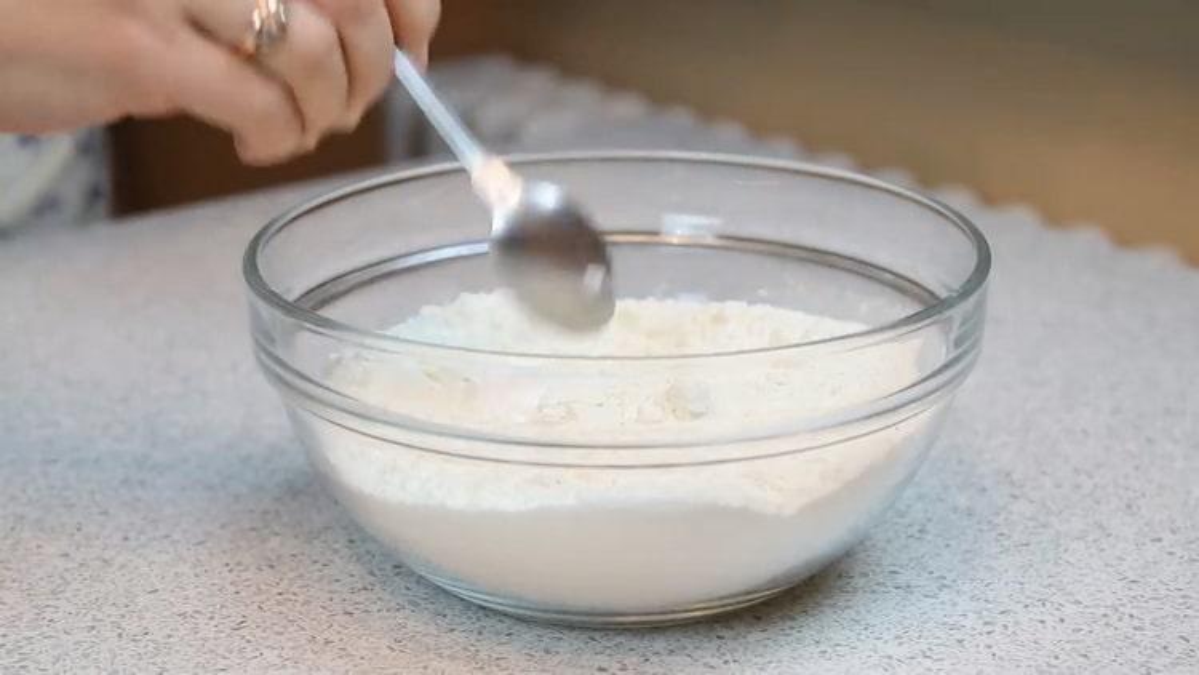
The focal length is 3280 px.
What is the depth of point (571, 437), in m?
0.940
